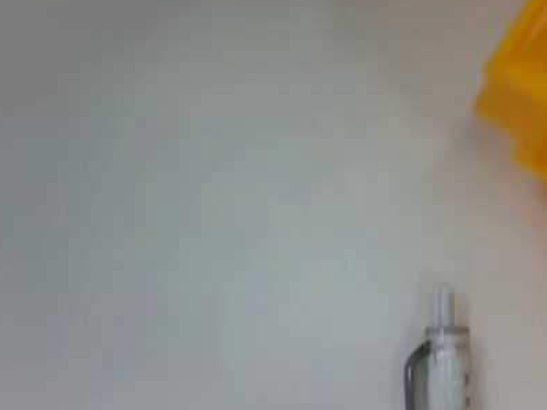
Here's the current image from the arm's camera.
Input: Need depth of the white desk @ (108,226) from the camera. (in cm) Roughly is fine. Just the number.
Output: 22
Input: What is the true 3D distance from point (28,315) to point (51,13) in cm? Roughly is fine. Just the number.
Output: 9
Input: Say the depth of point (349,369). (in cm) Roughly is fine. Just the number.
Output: 21
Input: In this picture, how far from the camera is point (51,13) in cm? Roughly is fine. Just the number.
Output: 24
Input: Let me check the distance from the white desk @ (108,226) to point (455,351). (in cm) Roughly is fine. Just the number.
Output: 9
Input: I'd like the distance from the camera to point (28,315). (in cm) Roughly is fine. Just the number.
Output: 21
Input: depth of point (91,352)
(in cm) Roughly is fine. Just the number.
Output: 21
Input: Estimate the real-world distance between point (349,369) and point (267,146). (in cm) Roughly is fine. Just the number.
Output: 6
